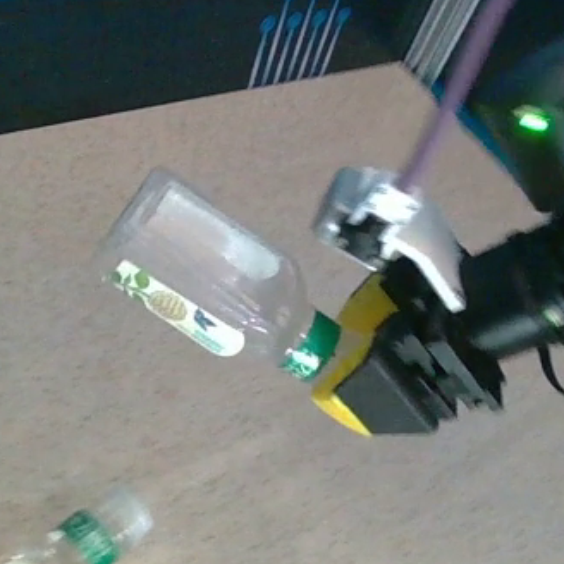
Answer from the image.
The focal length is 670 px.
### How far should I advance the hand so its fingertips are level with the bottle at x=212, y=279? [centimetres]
23.1 centimetres forward.

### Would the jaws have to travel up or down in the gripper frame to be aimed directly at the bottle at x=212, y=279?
Down.

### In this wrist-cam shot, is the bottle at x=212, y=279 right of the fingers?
no

